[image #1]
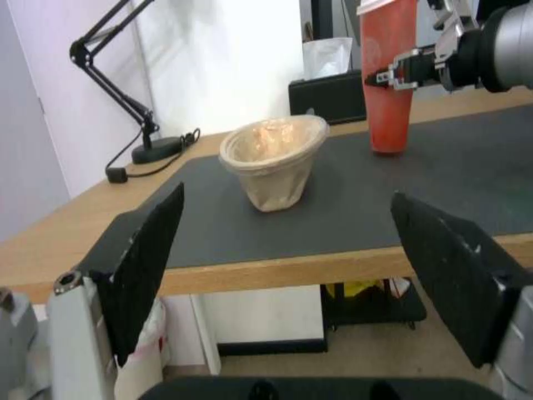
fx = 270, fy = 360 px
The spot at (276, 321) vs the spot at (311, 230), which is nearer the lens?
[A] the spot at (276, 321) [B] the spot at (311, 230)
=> [B] the spot at (311, 230)
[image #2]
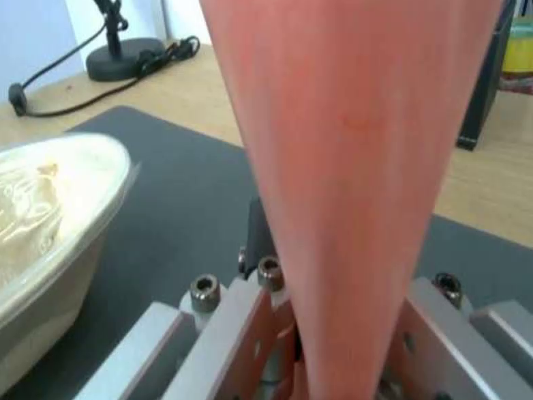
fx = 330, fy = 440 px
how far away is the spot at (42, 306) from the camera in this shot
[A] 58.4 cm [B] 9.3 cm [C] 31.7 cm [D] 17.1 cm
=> [D] 17.1 cm
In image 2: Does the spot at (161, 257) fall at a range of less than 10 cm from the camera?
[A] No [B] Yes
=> [A] No
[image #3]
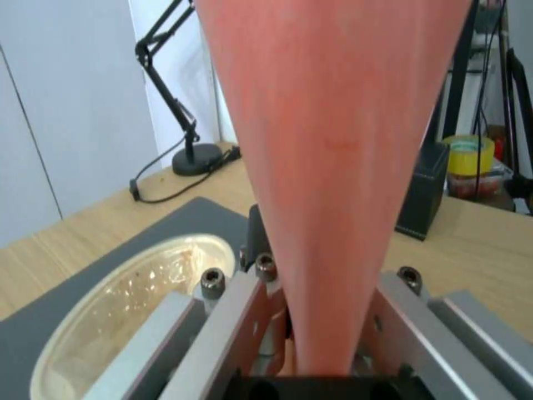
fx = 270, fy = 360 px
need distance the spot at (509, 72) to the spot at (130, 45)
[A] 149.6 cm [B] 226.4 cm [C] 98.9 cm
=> [B] 226.4 cm
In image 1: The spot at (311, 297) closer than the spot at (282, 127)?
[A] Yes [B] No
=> [B] No
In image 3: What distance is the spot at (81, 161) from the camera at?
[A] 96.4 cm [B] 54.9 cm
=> [A] 96.4 cm
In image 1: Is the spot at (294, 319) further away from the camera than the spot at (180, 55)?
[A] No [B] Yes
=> [B] Yes
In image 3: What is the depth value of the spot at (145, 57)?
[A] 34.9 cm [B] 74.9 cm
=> [B] 74.9 cm
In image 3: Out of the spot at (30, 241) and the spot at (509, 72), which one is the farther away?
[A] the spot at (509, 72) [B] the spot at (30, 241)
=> [A] the spot at (509, 72)
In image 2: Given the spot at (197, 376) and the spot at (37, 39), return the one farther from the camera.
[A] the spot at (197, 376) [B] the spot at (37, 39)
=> [B] the spot at (37, 39)
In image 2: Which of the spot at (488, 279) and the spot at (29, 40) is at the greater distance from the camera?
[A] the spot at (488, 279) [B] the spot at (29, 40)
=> [B] the spot at (29, 40)
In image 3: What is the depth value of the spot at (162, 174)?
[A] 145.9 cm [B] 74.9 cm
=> [B] 74.9 cm
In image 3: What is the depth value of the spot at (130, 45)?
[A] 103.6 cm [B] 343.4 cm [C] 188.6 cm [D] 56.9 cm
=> [A] 103.6 cm
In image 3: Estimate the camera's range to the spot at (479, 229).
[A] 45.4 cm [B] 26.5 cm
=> [A] 45.4 cm
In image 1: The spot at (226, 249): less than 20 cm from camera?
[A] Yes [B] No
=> [B] No
